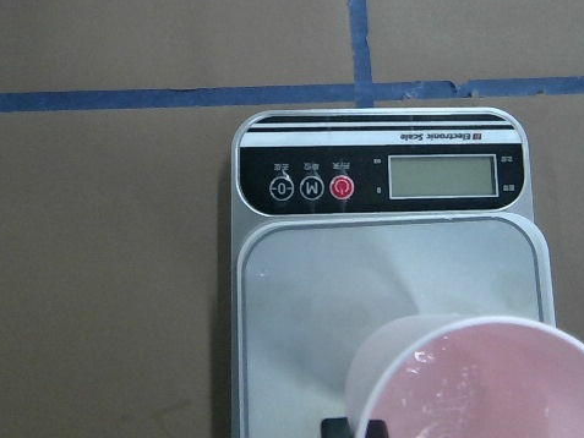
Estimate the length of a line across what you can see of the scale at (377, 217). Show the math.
Real size: about 14.7 cm
Opposite edges: (233, 274), (549, 270)
Size in pixels = sqrt((549 - 233)^2 + (274 - 270)^2) = 316 px
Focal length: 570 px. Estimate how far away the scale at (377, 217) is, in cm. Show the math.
Depth = focal length * real size / size in pixels = 570 * 14.7 / 316 = 26.5 cm
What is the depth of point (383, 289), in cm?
26.0
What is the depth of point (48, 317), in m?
0.278
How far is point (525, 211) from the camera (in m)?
0.285
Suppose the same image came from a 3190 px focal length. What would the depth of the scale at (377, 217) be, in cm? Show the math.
Depth = focal length * real size / size in pixels = 3190 * 14.7 / 316 = 148.4 cm
